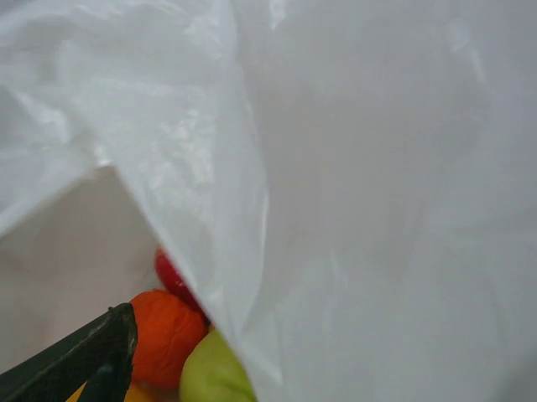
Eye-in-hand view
If the red fruit at pixel <172, 277> gets picked up only if it is not farther from the camera than the green fruit at pixel <211, 372>, does the red fruit at pixel <172, 277> get picked up? Answer: no
Consider two claims. First: the green fruit at pixel <211, 372> is farther from the lens than the red fruit at pixel <172, 277>. Second: the red fruit at pixel <172, 277> is farther from the lens than the green fruit at pixel <211, 372>. Which one is correct, the second claim or the first claim? Answer: the second claim
